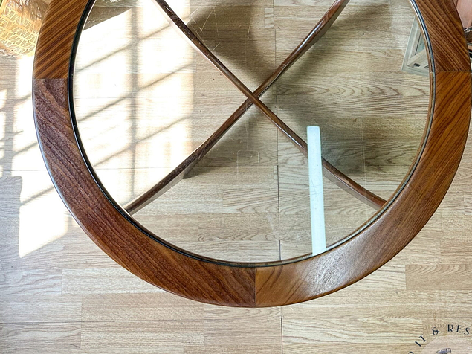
Q1. Quick one: depth of the circular wooden rim?
A1. 1.17 m

